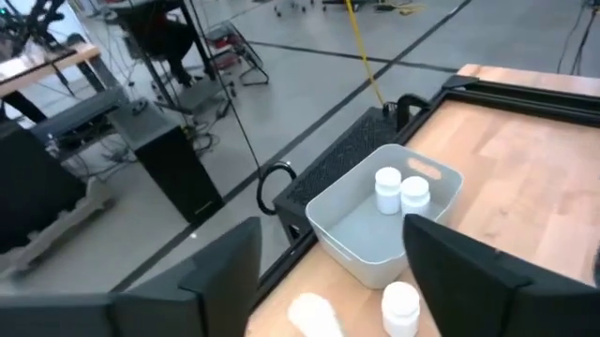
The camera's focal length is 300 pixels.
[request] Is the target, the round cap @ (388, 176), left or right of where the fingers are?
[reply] Right.
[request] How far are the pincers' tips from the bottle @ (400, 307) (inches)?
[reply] I estimate 10.0 inches.
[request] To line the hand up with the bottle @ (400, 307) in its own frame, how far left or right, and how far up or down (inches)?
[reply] Go 3.6 inches right and 7.2 inches down.
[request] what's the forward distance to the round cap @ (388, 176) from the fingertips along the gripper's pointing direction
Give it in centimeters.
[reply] Around 32.2 centimeters forward.
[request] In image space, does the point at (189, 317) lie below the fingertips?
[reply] Yes.
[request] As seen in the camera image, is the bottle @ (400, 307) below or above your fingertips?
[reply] The bottle @ (400, 307) appears below the fingertips in the camera image.
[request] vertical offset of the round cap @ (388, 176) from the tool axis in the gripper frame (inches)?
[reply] The gripper should go 4.1 inches down.
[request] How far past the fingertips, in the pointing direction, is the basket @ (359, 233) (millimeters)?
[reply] Close to 315 millimeters.
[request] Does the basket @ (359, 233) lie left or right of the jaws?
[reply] Looks like right.
